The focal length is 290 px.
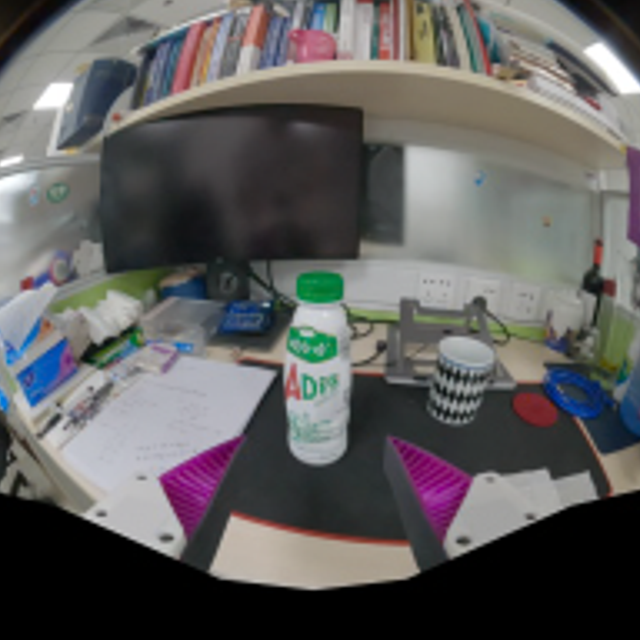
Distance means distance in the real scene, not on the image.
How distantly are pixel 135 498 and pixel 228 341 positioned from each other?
0.500 m

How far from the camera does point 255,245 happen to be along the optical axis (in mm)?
549

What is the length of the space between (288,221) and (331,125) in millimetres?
216

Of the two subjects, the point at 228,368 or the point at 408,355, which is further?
the point at 408,355

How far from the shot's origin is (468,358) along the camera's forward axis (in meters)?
0.340

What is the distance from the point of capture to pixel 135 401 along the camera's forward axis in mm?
365

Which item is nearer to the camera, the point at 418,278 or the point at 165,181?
the point at 165,181

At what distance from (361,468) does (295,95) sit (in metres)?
0.574

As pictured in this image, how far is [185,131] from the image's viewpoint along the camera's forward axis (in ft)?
1.410

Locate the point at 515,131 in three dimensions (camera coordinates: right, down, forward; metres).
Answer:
(0.409, -0.395, 0.395)

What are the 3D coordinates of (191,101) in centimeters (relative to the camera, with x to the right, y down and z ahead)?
(-22.4, -38.8, 36.3)

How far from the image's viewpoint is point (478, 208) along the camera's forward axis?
1.801ft

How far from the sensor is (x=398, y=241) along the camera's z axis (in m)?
0.618

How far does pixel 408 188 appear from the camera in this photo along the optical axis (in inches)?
22.43

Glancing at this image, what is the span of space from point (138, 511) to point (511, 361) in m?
0.622

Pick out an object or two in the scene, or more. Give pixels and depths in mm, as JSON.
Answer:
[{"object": "shelf", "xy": [341, 91], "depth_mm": 377}, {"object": "dark monitor", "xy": [235, 195], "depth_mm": 503}, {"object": "dark mat", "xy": [358, 495], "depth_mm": 247}, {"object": "black-and-white patterned mug", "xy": [461, 378], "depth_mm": 317}, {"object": "bottle", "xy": [318, 371], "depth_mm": 241}, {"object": "worktop", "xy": [278, 545], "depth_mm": 192}]

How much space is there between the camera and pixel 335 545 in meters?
0.193

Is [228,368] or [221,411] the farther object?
[228,368]
